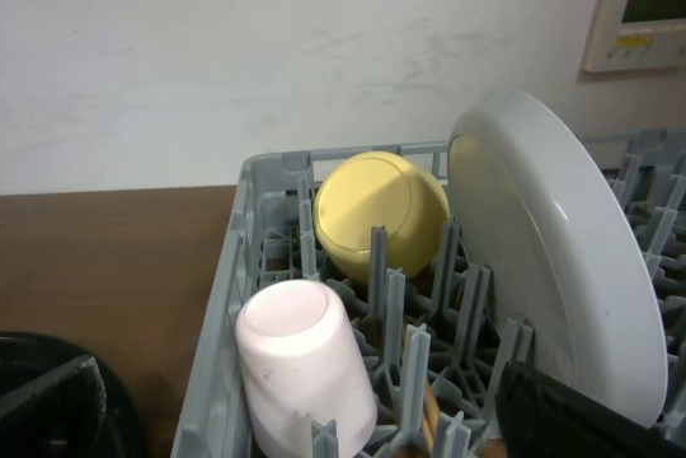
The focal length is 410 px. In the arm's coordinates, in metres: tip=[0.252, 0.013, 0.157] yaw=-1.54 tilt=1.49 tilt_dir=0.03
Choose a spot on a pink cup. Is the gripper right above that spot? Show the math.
Pink cup: at (295, 356)
Going straight down, the gripper lands: below the image
Error right in the image ≈ -0.006 m
Error up in the image ≈ 0.075 m
Image right, in the arm's axes = (cos(yaw), sin(yaw)) = (cos(-1.54), sin(-1.54)) = (0.031, -1.000)
Image up, in the arm's axes = (-sin(yaw), cos(yaw)) = (1.000, 0.031)
Move = error right × image right + error up × image up = -0.006 × (0.031, -1.000) + 0.075 × (1.000, 0.031) = (0.075, 0.008) m
Target = tip + move = (0.252, 0.013) + (0.075, 0.008) = (0.327, 0.021) m
Length of the move = √(0.075² + 0.008²) = 0.075 m
Lined up (within 0.02 m)? 0.075 ≥ 0.02, so no
